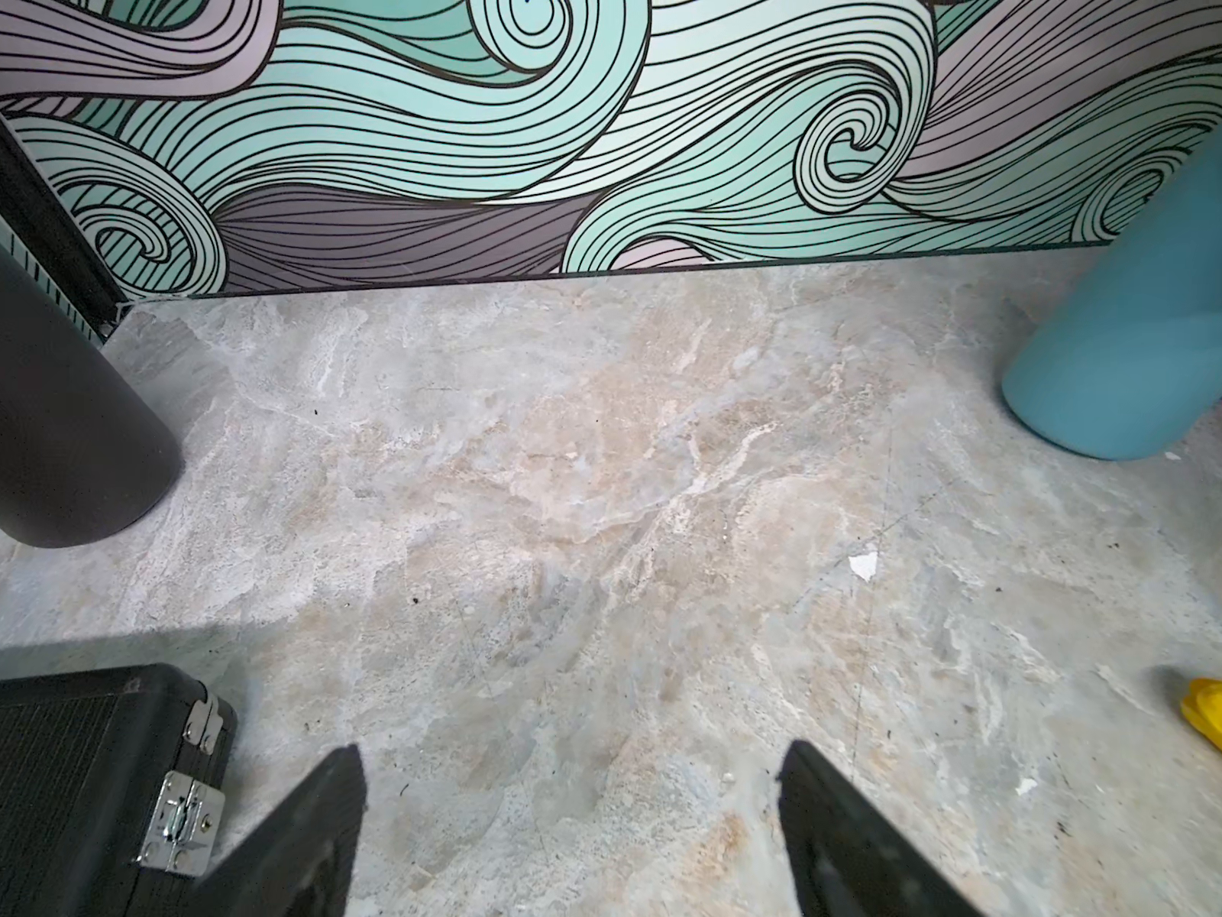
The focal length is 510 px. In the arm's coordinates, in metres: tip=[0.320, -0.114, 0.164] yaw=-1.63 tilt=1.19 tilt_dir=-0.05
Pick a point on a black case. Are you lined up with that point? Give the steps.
Black case: at (1, 778)
Where the gripper would land, going straight down: (578, 868)
Offset right in the picture ~ -0.203 m
Offset up in the picture ~ 0.017 m
Picture right, in the arm's axes = (cos(yaw), sin(yaw)) = (cos(-1.63), sin(-1.63)) = (-0.059, -0.998)
Picture up, in the arm's axes = (-sin(yaw), cos(yaw)) = (0.998, -0.059)
Move = offset right * picture right + offset up * picture up = -0.203 * (-0.059, -0.998) + 0.017 * (0.998, -0.059) = (0.029, 0.202) m
Target = tip + move = (0.320, -0.114) + (0.029, 0.202) = (0.349, 0.088) m
Distance to move = sqrt(0.029**2 + 0.202**2) = 0.204 m
Lined up (within 0.02 m)? 0.204 >= 0.02, so no
